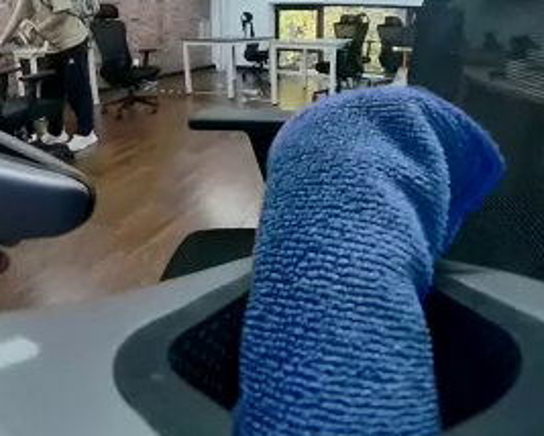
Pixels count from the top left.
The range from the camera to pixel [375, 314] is 2.6 in.
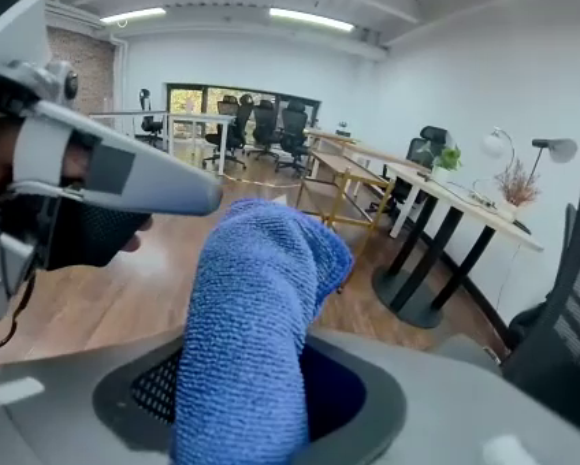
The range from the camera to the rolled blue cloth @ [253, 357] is 2.2 in.
